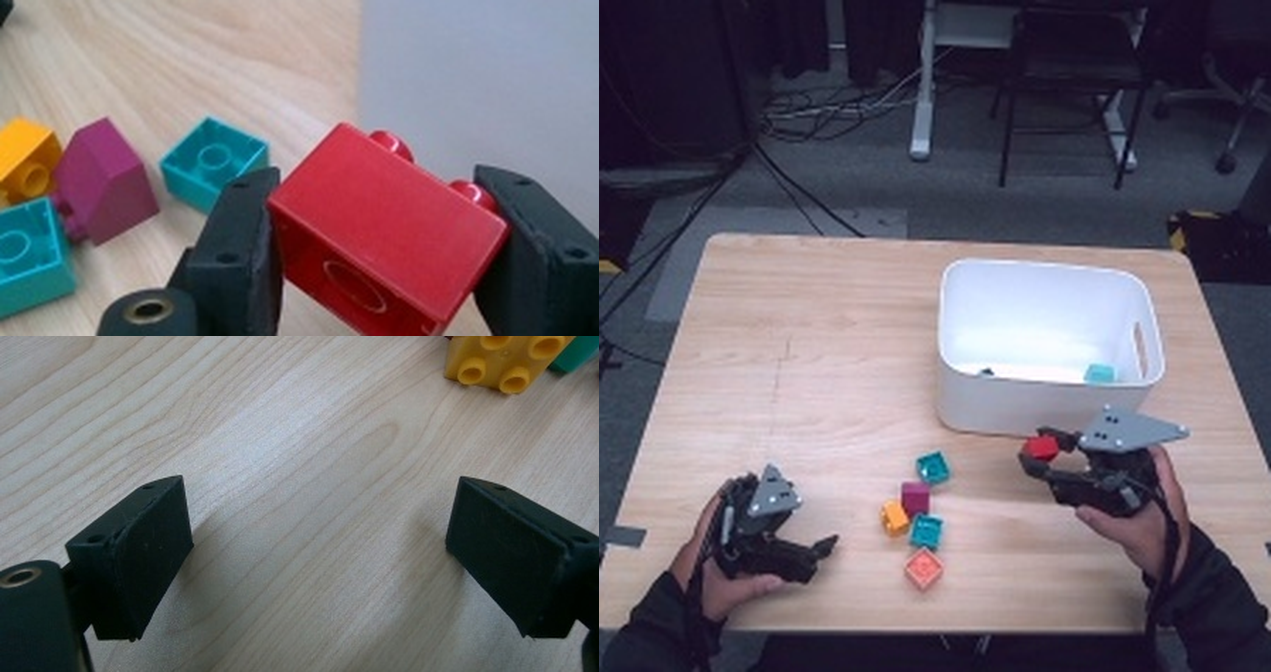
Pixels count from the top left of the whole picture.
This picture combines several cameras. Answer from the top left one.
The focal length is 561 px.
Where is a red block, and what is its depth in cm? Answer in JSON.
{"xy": [384, 244], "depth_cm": 8.4}
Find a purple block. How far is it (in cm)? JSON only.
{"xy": [106, 180], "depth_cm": 20.1}
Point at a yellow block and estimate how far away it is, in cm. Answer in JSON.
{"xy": [11, 163], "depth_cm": 20.6}
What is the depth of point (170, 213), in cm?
23.1
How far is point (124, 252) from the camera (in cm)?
21.8
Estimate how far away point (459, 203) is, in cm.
8.7
